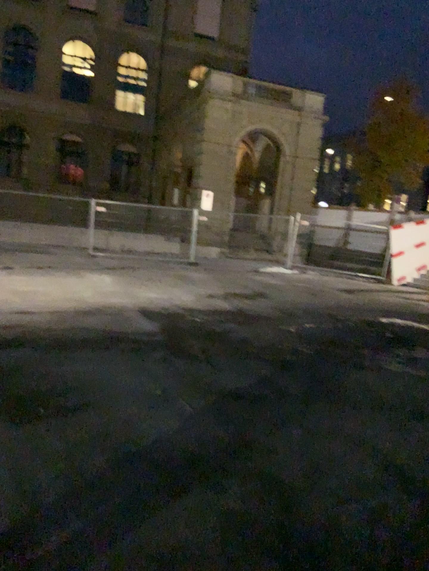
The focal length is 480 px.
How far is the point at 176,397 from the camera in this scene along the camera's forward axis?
13.5 feet

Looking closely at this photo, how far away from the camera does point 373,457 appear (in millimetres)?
3291

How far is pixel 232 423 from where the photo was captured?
368 cm

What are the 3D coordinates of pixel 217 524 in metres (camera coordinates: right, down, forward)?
(0.02, 1.24, 2.43)

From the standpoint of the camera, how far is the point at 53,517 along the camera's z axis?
2.38 m

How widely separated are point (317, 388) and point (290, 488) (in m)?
1.91

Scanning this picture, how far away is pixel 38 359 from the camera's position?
4824mm

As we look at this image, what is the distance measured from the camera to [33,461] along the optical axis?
2916 mm

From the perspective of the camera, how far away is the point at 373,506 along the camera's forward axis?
8.81 ft

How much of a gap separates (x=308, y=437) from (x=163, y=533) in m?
1.54

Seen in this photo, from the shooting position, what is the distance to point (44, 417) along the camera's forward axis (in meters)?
3.56

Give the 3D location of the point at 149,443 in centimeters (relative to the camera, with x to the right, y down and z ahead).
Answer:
(-43, 112, 325)

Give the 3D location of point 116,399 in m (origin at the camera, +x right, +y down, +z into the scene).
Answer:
(-0.81, 1.00, 3.96)

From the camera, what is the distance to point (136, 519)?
2.41 m

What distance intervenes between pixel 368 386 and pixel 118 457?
9.17 ft
